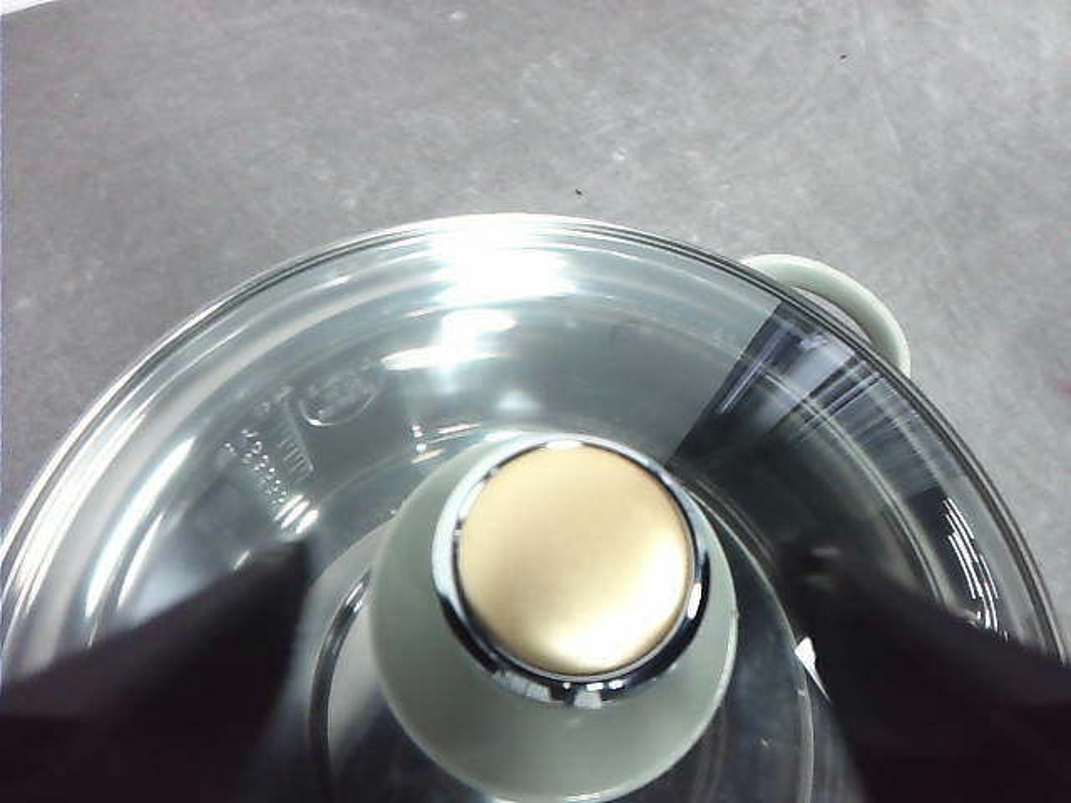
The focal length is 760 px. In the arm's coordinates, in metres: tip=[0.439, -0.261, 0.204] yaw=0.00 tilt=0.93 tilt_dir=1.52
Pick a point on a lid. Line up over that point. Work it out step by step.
Lid: at (298, 405)
Where the gripper would land: (547, 556)
Offset right in the picture ~ -0.067 m
Offset up in the picture ~ 0.070 m
Picture right, in the arm's axes = (cos(yaw), sin(yaw)) = (cos(0.00), sin(0.00)) = (1.000, 0.000)
Picture up, in the arm's axes = (-sin(yaw), cos(yaw)) = (0.000, 1.000)
Move = offset right * picture right + offset up * picture up = -0.067 * (1.000, 0.000) + 0.070 * (0.000, 1.000) = (-0.067, 0.070) m
Goal = tip + move = (0.439, -0.261) + (-0.067, 0.070) = (0.372, -0.191) m
Distance to move = sqrt((-0.067)**2 + 0.070**2) = 0.097 m
Lined up to begin with (within 0.02 m)? 0.097 >= 0.02, so no
